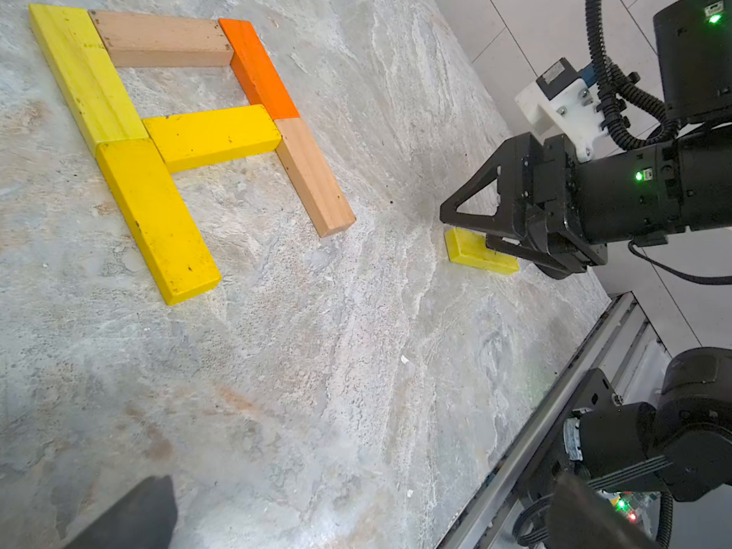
Which way is the orange block at (252, 64) from the fingertips, left or right, and how far? Reply in plain English.

Seen from the wrist camera, the orange block at (252, 64) is offset from the fingertips by 84 mm to the left.

Which way is the yellow building block at (212, 136) from the fingertips, left or right, and how far? Reply in plain English.

Seen from the wrist camera, the yellow building block at (212, 136) is offset from the fingertips by 96 mm to the left.

In gripper-forward terms, how far away is the orange block at (252, 64) from the tips? Reply in plain English.

To be level with the orange block at (252, 64), the gripper must still advance 278 mm.

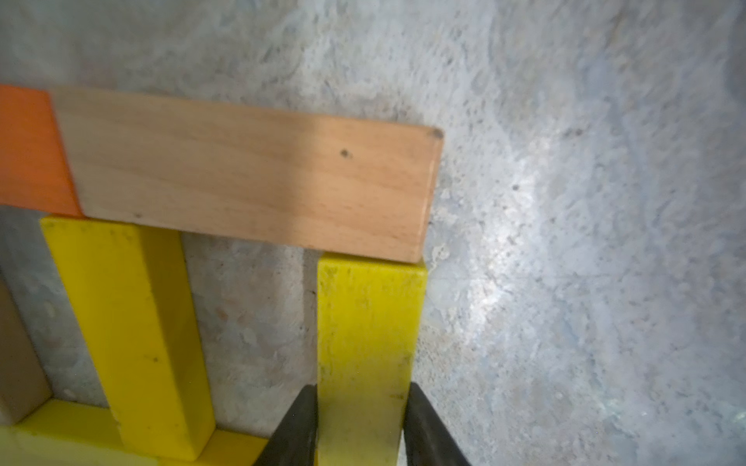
Which way is the yellow block at (371, 293) from the fingertips, left or right, and how far? Reply in plain English.

Seen from the wrist camera, the yellow block at (371, 293) is offset from the fingertips by 2 mm to the right.

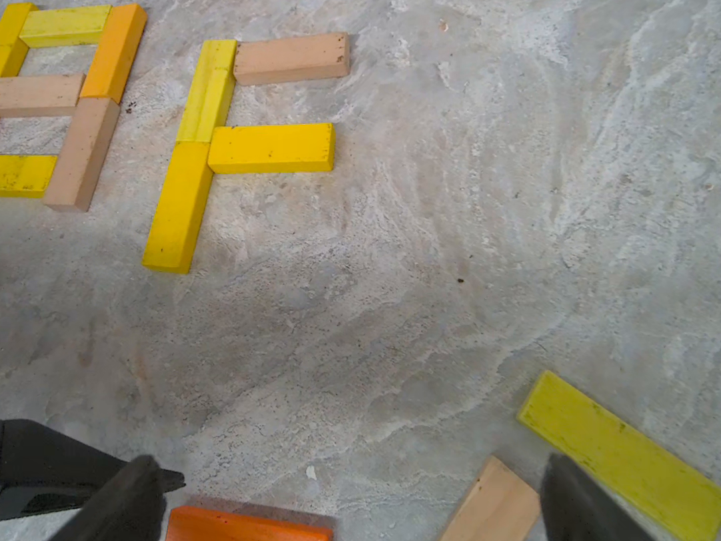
Which way is the tan block at (312, 56) from the fingertips, left or right, and how far? Reply in plain English.

Seen from the wrist camera, the tan block at (312, 56) is offset from the fingertips by 28 mm to the left.

